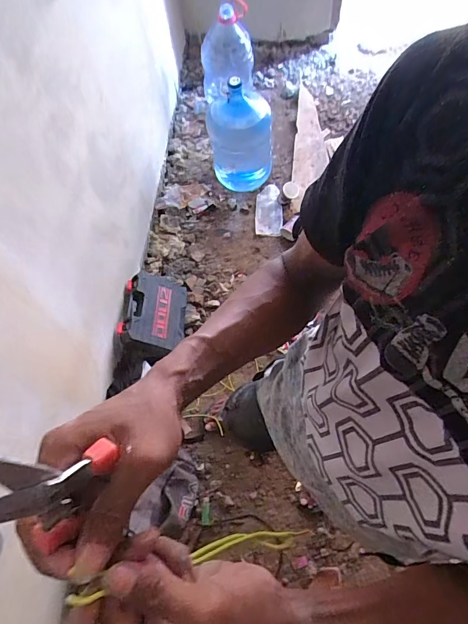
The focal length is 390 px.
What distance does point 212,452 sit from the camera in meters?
1.334

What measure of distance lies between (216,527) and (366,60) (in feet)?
7.622

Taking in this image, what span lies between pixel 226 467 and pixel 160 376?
114.6 cm

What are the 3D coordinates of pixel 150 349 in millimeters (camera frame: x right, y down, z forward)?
(-296, 131, 1392)

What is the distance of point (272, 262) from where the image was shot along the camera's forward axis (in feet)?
1.450

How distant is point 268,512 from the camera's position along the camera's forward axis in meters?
1.281

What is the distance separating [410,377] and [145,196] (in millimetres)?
1498

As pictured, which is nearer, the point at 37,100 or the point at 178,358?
the point at 178,358

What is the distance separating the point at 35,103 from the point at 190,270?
82.9 centimetres

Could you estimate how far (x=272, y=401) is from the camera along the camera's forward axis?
0.630m

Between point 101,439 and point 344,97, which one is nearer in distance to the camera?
point 101,439

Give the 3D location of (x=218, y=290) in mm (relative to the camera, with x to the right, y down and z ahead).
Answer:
(-62, -87, 1584)

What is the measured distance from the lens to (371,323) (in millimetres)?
291

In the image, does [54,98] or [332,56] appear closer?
[54,98]

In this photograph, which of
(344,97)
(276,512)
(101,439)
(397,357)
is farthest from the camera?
(344,97)

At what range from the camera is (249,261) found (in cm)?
167.1

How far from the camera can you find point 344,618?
0.264 m

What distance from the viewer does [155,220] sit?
1.680 m

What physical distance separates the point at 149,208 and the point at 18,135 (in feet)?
2.348

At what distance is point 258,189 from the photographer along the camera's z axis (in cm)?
178.1

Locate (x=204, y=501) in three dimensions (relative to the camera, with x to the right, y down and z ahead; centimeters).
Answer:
(-9.8, 61.8, 128.8)

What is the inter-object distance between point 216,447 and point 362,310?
115.2 centimetres

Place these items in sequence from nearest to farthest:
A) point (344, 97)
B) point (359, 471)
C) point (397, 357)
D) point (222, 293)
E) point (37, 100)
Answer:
point (397, 357), point (359, 471), point (37, 100), point (222, 293), point (344, 97)
